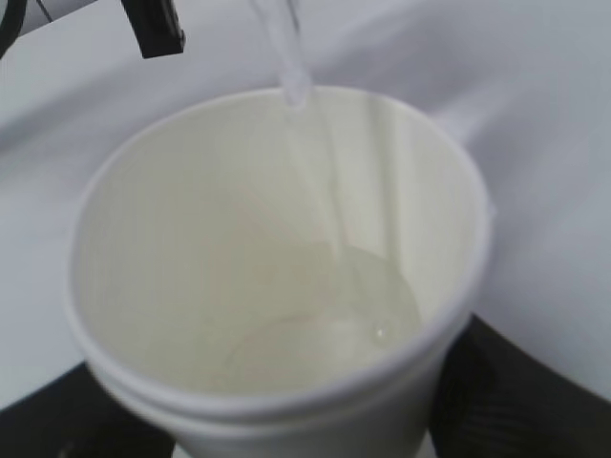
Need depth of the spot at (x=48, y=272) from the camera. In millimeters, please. 251 mm
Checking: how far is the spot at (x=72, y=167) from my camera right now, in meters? 0.327 m
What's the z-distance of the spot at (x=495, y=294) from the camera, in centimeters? 17.3 cm
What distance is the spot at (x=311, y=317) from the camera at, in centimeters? 16.2 cm
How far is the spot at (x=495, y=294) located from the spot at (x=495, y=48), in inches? 7.2 in
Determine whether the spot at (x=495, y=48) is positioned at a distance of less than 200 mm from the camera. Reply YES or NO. NO
